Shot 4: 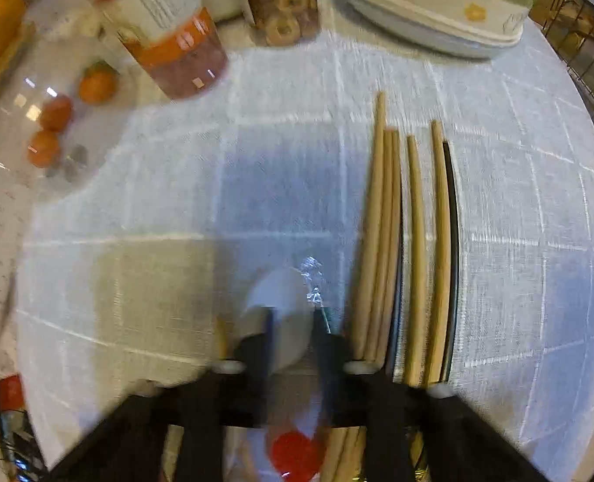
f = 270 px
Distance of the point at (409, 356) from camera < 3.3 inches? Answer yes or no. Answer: No.
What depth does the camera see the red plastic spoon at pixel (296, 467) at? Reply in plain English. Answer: In camera coordinates, the red plastic spoon at pixel (296, 467) has a depth of 4.3 inches.
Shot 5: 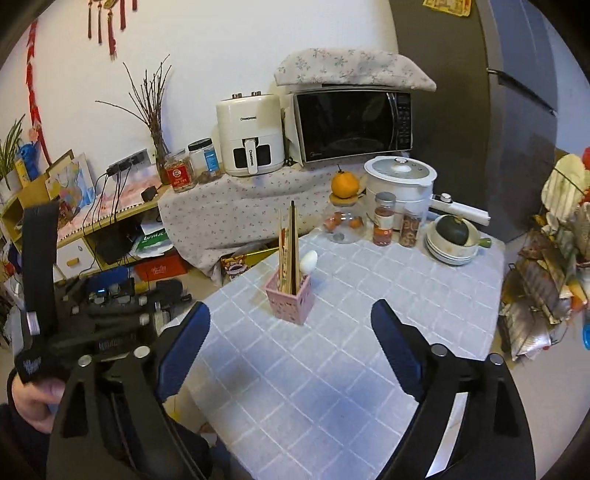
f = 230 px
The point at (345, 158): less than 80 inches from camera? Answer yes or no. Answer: Yes.
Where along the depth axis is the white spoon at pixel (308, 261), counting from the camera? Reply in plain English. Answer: The camera sees the white spoon at pixel (308, 261) at a depth of 17.2 inches.
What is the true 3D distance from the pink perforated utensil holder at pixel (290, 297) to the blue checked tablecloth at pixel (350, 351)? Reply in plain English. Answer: The Euclidean distance from the pink perforated utensil holder at pixel (290, 297) to the blue checked tablecloth at pixel (350, 351) measures 6.4 inches.
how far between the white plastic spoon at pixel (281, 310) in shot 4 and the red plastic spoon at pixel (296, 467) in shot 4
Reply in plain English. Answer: The Euclidean distance from the white plastic spoon at pixel (281, 310) in shot 4 to the red plastic spoon at pixel (296, 467) in shot 4 measures 3.7 inches.
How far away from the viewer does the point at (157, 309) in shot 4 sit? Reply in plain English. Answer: Seen from the camera, the point at (157, 309) in shot 4 lies at a depth of 5.4 inches.
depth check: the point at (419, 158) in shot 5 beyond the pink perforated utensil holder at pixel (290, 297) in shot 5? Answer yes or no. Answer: Yes.
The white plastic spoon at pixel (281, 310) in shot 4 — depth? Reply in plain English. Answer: Looking through the camera, the white plastic spoon at pixel (281, 310) in shot 4 is about 5.0 inches away.
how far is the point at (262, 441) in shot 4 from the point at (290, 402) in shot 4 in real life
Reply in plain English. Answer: The real-world distance between the point at (290, 402) in shot 4 and the point at (262, 441) in shot 4 is approximately 1.2 inches.
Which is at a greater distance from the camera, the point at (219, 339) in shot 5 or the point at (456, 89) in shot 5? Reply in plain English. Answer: Ranking the point at (219, 339) in shot 5 and the point at (456, 89) in shot 5 by depth, the farther comes out as the point at (456, 89) in shot 5.
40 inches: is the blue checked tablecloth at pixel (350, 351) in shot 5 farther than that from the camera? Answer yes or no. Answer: No.
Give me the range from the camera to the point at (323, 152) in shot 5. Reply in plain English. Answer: Relative to the camera, the point at (323, 152) in shot 5 sits at a depth of 28.6 inches.
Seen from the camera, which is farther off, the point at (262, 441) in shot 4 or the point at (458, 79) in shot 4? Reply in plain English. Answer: Of the point at (262, 441) in shot 4 and the point at (458, 79) in shot 4, the more remote from the camera is the point at (458, 79) in shot 4.
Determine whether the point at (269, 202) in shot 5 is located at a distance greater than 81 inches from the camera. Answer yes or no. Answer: No.
